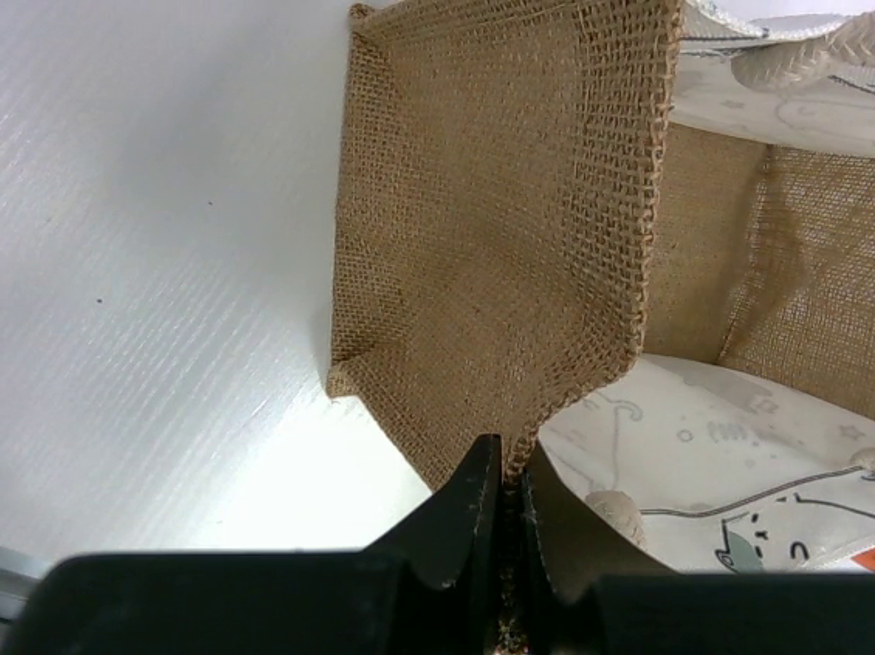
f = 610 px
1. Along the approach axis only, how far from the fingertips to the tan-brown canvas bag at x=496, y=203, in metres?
0.04 metres
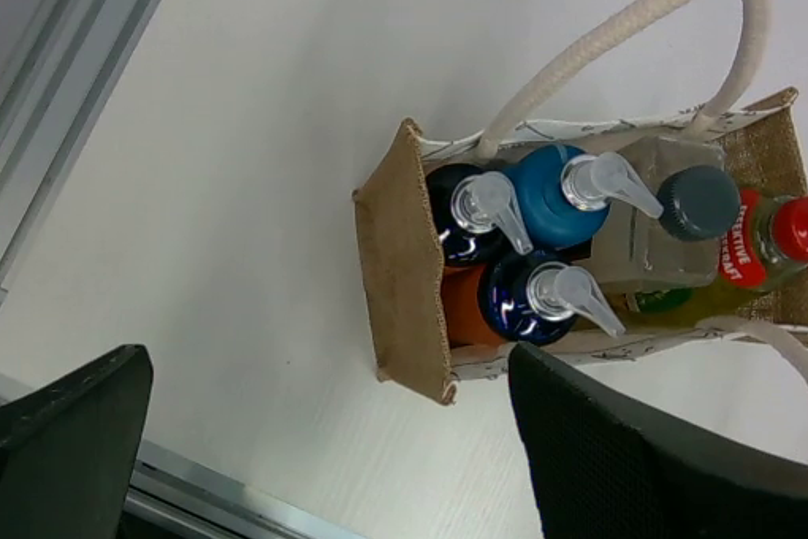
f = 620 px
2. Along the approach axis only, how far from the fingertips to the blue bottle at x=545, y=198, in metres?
0.16 metres
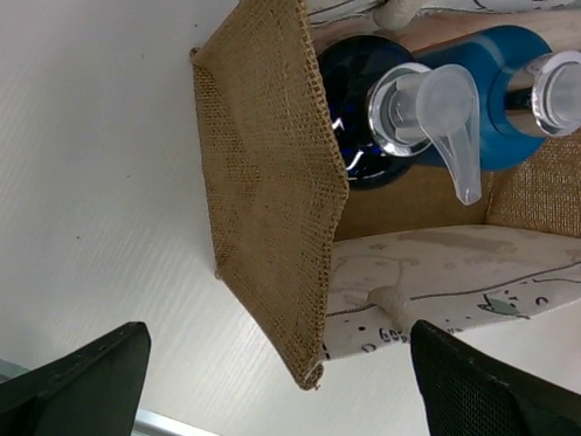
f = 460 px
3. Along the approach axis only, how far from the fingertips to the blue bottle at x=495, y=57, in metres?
0.09 metres
